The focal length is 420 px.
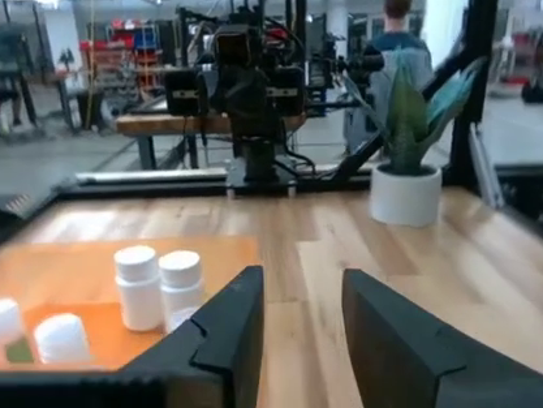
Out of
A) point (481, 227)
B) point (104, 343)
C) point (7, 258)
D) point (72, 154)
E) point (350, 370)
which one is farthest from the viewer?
point (72, 154)

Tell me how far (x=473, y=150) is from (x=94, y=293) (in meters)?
0.625

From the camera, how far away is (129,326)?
39.2 centimetres

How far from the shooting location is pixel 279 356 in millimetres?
359

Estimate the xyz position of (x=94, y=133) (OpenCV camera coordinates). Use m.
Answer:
(-2.019, -0.798, 4.810)

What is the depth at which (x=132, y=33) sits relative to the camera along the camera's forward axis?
163.44 inches

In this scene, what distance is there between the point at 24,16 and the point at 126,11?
114.6 cm

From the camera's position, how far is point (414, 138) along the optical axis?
1.926 ft

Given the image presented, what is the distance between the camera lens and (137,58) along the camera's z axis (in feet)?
13.893

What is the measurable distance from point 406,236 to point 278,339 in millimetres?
274

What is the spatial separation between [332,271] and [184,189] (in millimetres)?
374

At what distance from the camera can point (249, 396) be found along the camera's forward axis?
7.8 centimetres

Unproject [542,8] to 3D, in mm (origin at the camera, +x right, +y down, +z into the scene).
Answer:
(2456, -1770, 3851)

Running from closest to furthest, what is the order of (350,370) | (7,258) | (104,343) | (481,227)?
1. (350,370)
2. (104,343)
3. (7,258)
4. (481,227)

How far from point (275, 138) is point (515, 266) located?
16.07 inches

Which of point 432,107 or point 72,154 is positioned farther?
point 72,154

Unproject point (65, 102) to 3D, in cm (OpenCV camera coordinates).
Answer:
(-223.6, -110.1, 458.7)

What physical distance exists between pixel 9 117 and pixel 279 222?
5.015 meters

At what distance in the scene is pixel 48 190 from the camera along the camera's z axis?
763 mm

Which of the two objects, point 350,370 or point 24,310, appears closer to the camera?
point 350,370

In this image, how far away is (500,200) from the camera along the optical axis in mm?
647

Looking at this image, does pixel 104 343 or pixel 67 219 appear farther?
pixel 67 219

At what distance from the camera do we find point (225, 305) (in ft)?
0.268
